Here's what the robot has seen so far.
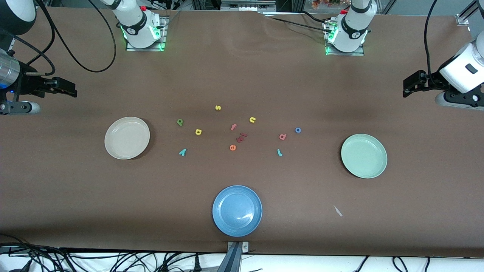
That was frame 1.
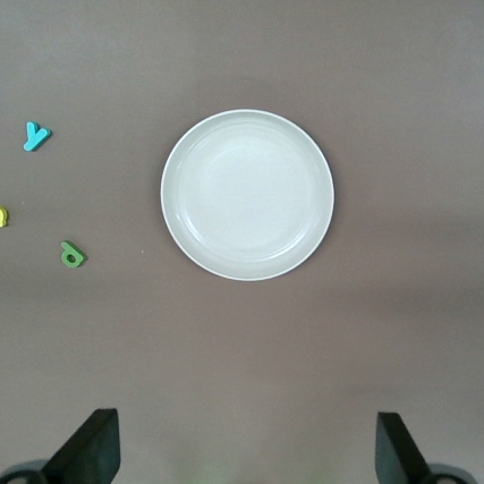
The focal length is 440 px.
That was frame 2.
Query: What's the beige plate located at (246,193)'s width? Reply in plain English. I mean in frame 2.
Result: Maybe 19.9 centimeters.
